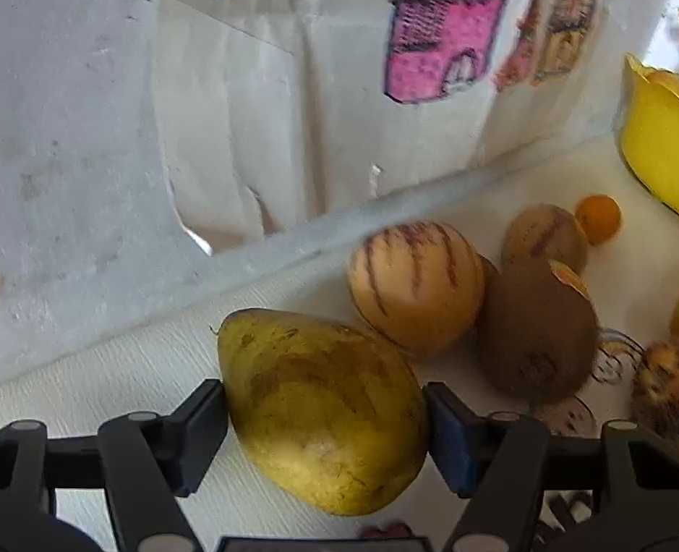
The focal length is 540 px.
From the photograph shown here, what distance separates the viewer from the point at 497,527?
0.06 m

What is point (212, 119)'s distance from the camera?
145 millimetres

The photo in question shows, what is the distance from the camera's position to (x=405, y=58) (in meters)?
0.20

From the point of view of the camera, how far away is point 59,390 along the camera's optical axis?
155mm

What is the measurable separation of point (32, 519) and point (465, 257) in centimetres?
16.7

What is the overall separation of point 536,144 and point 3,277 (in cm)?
35.6

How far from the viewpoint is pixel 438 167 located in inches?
10.02

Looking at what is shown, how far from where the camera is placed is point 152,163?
0.15 metres

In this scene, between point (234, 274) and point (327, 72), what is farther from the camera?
point (234, 274)

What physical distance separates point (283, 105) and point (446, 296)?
0.283 ft

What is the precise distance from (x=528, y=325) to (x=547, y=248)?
8.1 cm

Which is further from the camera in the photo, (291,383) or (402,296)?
(402,296)

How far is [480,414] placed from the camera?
0.20 meters

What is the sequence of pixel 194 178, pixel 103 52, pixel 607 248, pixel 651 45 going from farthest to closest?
pixel 651 45 > pixel 607 248 > pixel 194 178 > pixel 103 52

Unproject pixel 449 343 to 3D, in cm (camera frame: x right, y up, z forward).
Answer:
(4.1, -2.5, 19.5)

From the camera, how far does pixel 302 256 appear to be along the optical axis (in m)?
0.23

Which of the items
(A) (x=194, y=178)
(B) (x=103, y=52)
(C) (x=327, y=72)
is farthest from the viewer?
(C) (x=327, y=72)

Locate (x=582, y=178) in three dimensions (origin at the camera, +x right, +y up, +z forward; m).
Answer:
(0.203, 0.080, 0.411)

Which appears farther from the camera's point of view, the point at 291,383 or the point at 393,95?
the point at 393,95

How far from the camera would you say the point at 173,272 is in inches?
7.40

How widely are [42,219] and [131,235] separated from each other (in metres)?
0.03

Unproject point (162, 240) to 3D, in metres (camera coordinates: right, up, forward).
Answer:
(-0.060, 0.012, 0.175)

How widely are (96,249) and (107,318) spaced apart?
0.101ft
